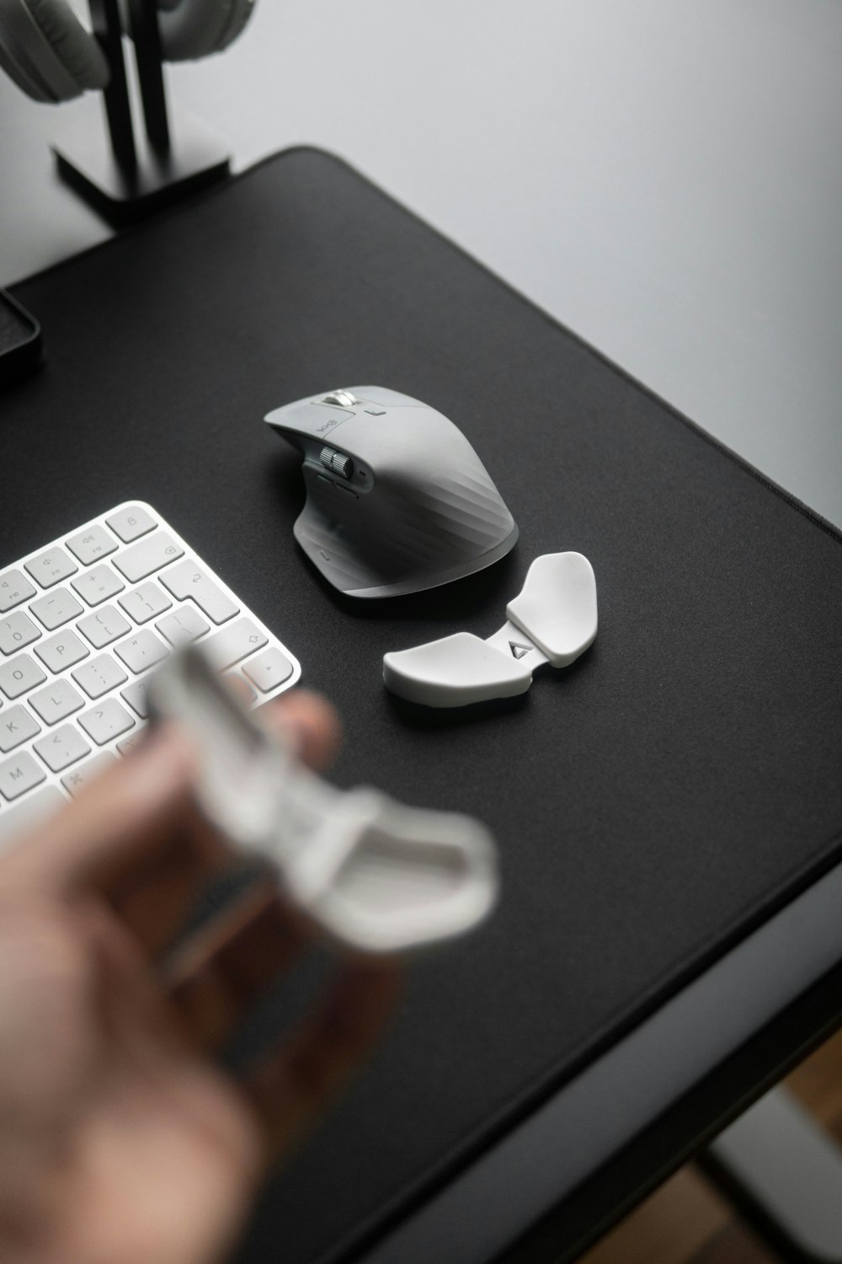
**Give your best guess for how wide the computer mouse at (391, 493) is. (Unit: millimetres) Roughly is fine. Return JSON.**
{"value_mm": 81}

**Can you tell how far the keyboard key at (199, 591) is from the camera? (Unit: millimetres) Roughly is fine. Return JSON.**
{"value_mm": 708}

